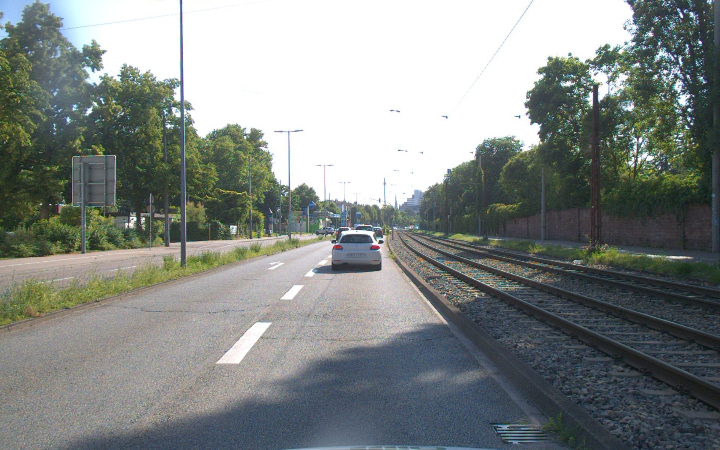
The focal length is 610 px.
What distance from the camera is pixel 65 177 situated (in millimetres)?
43219

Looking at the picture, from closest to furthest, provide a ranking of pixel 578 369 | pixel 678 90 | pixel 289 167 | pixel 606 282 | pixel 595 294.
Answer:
pixel 578 369, pixel 595 294, pixel 606 282, pixel 678 90, pixel 289 167

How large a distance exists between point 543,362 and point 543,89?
3835cm

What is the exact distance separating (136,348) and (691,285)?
12952 millimetres

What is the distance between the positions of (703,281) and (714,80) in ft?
39.7

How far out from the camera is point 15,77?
23561 mm

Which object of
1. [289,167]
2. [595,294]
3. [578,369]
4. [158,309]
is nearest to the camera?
[578,369]

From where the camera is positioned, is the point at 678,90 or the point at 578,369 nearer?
the point at 578,369

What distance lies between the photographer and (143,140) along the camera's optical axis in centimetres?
4959

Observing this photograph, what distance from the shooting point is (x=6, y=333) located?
8.50m

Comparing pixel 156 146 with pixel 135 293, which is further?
pixel 156 146

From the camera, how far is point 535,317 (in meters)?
9.54

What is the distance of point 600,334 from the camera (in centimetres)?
828

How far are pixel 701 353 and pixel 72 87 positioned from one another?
47868 mm

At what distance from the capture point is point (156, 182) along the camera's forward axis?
49.0 m

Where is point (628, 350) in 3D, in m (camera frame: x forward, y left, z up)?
(7.07, -3.07, -1.44)

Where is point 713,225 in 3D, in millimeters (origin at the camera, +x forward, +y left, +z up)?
(24417, -14030, -182)

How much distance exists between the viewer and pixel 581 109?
1769 inches

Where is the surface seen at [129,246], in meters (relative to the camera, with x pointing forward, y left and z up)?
(45.35, 17.66, -1.80)

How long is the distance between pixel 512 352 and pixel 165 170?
4689cm

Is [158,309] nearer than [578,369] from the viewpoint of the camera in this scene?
No

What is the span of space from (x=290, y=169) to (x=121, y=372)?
137 ft

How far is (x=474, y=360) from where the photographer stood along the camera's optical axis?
23.7ft
